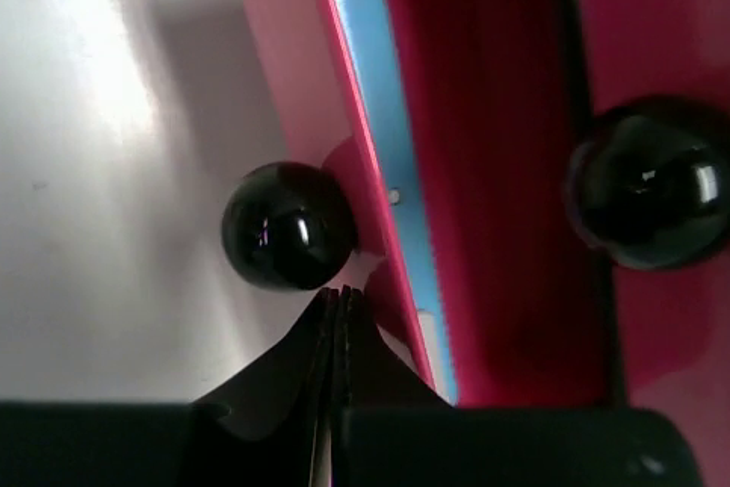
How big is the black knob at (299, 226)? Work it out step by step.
True size ≈ 2.9 cm
Endpoints: (222, 226), (354, 226)
Apparent size = 354 - 222 = 132 px
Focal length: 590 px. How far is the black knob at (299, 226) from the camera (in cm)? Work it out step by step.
Distance = focal length · true size / apparent size = 590 · 2.9 / 132 = 13.0 cm
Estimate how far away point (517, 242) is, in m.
0.193
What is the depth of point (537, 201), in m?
0.186
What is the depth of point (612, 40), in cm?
11.6
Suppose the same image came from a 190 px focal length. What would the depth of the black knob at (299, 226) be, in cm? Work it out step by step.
Distance = focal length · true size / apparent size = 190 · 2.9 / 132 = 4.2 cm
